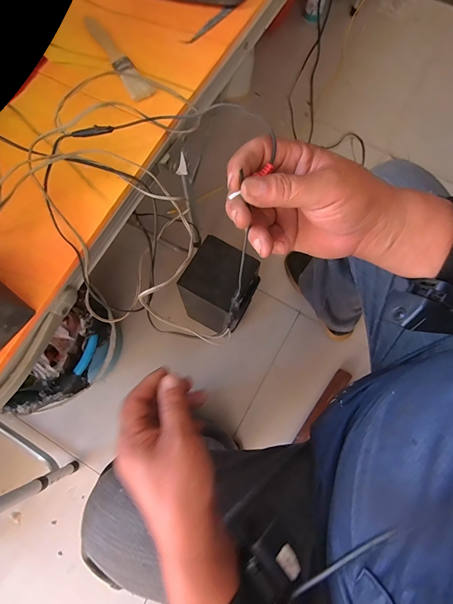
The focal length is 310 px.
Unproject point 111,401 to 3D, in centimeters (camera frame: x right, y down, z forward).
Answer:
(-29.6, 25.6, 79.7)

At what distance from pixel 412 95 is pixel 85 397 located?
1479mm

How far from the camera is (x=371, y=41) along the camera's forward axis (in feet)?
3.785

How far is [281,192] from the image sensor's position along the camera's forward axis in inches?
8.47

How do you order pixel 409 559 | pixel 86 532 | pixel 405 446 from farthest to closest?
pixel 86 532 > pixel 405 446 > pixel 409 559

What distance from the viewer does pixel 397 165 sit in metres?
0.396

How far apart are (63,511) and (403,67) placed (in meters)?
1.753

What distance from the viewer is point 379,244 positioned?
0.255m

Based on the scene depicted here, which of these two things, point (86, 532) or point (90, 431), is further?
point (90, 431)

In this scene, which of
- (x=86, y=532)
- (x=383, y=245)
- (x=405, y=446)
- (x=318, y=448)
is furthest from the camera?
(x=318, y=448)

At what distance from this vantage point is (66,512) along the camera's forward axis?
72.5 centimetres

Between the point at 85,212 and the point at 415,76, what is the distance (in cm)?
138.0

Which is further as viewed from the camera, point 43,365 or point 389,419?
point 43,365

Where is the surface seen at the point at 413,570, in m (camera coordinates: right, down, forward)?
(0.107, 0.153, 0.176)

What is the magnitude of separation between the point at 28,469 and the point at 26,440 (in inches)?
4.43

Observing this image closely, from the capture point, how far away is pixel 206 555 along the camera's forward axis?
0.225 m

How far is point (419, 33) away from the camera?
1.149 m

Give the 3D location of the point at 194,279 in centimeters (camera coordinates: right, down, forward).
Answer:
(-5.9, -4.2, 56.9)

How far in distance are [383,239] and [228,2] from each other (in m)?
0.390

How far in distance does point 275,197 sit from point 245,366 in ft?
2.212

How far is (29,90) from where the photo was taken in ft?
1.198

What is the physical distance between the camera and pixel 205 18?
1.350ft

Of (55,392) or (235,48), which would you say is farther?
(55,392)
